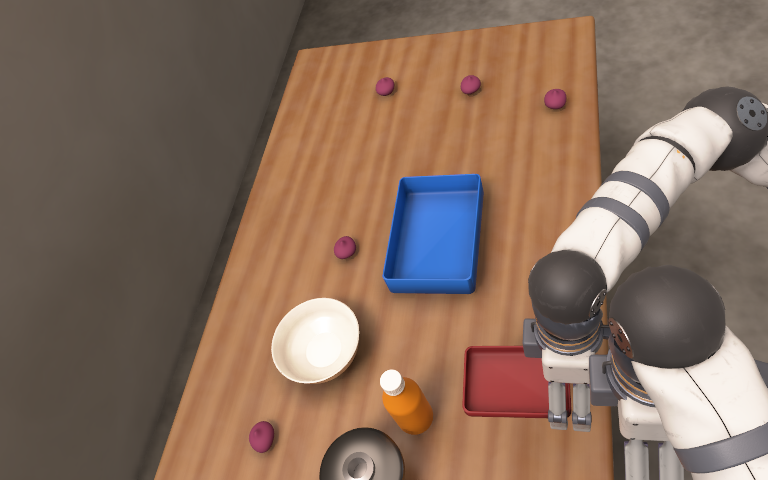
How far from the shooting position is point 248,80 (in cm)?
256.3

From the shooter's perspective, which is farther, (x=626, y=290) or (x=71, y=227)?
(x=71, y=227)

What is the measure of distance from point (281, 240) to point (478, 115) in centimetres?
46.7

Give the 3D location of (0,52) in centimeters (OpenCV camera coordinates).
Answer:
(-90.1, -44.0, 146.0)

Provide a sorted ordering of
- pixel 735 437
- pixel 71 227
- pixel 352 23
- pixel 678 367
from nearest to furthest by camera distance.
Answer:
pixel 735 437
pixel 678 367
pixel 71 227
pixel 352 23

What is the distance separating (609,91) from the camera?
7.413 feet

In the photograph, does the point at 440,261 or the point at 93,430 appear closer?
the point at 440,261

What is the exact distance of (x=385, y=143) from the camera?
1.279m

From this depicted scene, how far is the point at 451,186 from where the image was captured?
1.147 meters

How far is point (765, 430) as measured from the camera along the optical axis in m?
0.357

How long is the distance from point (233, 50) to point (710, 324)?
7.754 feet

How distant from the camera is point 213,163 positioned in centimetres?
230.7

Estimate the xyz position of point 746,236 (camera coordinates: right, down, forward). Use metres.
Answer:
(1.058, -0.010, 1.814)

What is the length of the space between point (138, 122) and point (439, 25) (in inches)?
55.52

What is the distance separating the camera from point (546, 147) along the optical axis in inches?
45.82

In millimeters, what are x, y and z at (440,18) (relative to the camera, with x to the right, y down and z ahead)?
(250, -980, 2750)

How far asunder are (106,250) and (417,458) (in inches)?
49.10

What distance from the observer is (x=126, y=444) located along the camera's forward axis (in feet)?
6.050

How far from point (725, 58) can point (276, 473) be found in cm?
211.5

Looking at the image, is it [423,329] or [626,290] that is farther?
[423,329]

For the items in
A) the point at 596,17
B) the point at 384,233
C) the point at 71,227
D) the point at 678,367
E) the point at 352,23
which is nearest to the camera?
the point at 678,367

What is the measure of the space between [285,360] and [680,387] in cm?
74.0

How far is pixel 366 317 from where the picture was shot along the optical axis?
1060mm
